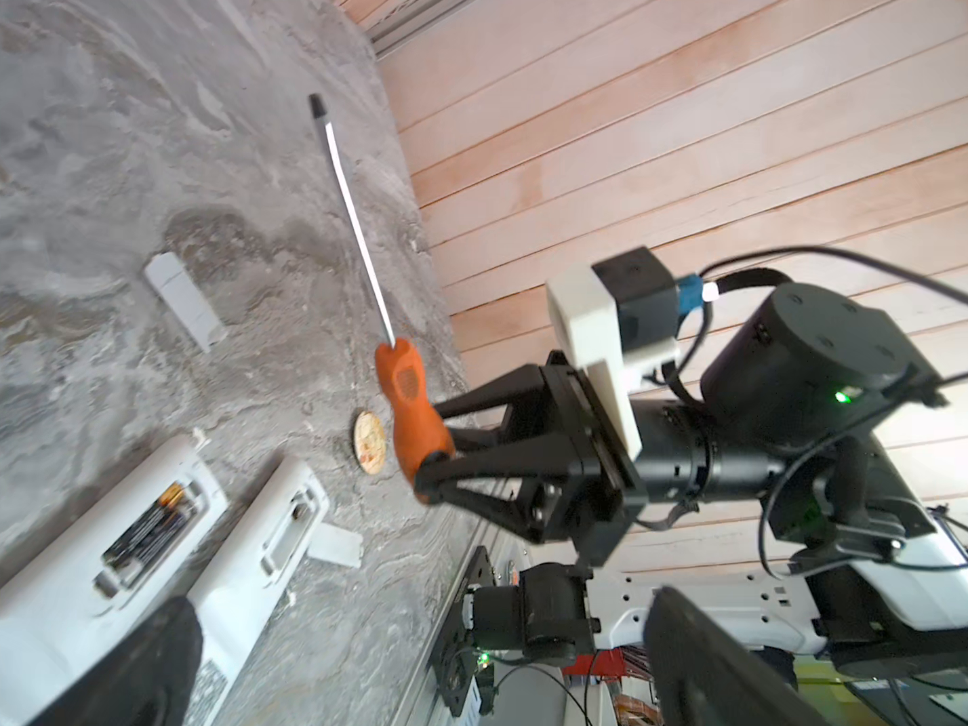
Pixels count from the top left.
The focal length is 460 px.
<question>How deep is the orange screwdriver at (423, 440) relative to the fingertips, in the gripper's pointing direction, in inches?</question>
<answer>Approx. 5.0 inches</answer>
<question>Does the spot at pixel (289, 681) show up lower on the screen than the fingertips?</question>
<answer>Yes</answer>
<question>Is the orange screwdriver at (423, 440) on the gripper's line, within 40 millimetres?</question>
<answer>No</answer>
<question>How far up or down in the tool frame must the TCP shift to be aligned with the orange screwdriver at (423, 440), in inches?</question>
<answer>2.0 inches down</answer>
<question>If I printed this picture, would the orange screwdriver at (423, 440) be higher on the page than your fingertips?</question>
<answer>Yes</answer>
